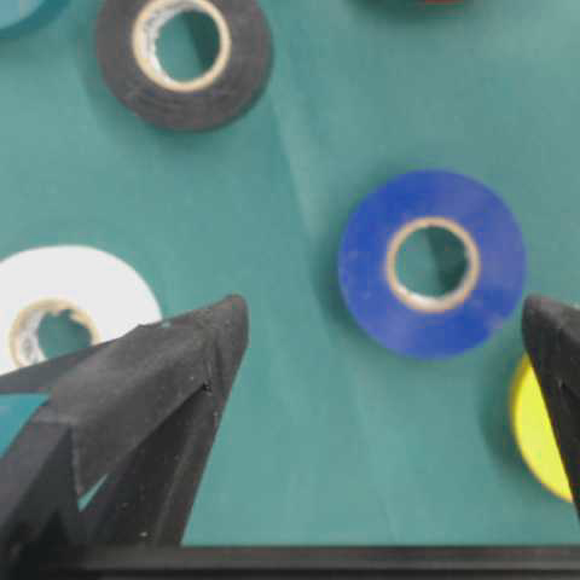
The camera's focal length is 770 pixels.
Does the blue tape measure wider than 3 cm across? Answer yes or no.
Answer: yes
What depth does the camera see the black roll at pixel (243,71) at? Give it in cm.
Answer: 30 cm
